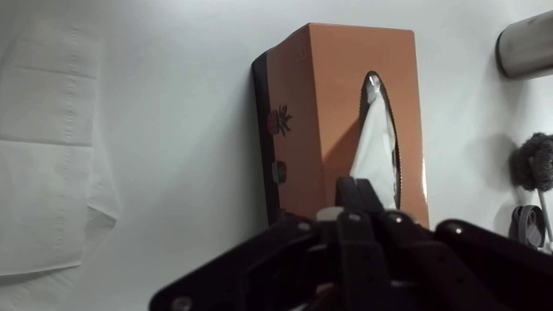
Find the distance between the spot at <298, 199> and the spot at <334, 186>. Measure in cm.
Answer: 4.9 cm
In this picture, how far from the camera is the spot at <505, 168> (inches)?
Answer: 23.2 in
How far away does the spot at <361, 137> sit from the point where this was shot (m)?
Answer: 0.286 m
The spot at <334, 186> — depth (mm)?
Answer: 294 mm
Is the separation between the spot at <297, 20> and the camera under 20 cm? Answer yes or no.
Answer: no
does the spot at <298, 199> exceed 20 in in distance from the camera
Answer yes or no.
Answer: no
